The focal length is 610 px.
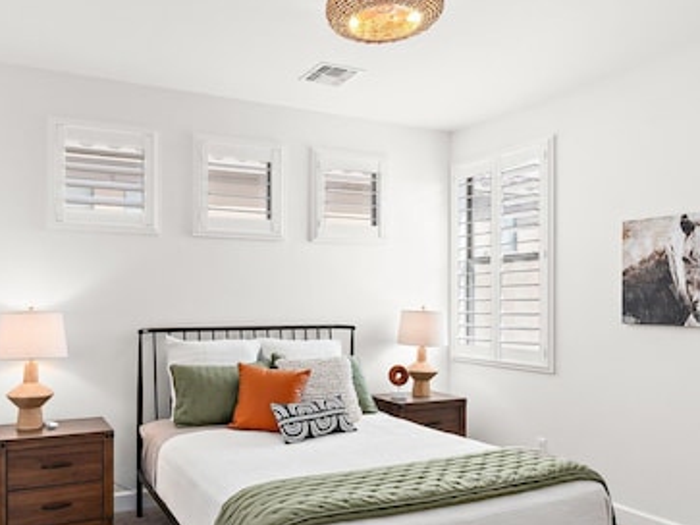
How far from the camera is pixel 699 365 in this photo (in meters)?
3.65

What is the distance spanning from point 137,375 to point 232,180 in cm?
153

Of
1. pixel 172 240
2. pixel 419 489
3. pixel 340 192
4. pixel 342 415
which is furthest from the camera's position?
pixel 340 192

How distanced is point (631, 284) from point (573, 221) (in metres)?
0.63

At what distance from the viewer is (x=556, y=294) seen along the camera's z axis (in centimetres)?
450

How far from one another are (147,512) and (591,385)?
303cm

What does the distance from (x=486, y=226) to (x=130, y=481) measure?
331 cm

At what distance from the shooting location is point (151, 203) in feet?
13.2

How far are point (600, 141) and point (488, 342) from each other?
1666 mm

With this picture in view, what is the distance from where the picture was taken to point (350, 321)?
15.9 ft

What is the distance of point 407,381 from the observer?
489cm

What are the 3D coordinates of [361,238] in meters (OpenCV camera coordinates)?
(0.07, -0.18, 4.95)

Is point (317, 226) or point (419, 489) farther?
point (317, 226)

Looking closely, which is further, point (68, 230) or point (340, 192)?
point (340, 192)

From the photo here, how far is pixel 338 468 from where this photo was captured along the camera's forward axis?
2.71 m

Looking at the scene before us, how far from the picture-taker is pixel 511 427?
15.5 ft

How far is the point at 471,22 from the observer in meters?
3.38

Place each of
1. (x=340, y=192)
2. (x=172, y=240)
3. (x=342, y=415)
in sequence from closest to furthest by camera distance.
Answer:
(x=342, y=415), (x=172, y=240), (x=340, y=192)

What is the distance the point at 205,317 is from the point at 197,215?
2.34ft

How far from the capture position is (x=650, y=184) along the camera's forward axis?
397 centimetres

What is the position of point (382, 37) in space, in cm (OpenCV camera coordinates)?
(13, -100, 289)

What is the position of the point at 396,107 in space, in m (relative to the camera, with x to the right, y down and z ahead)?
(0.32, -1.14, 4.74)
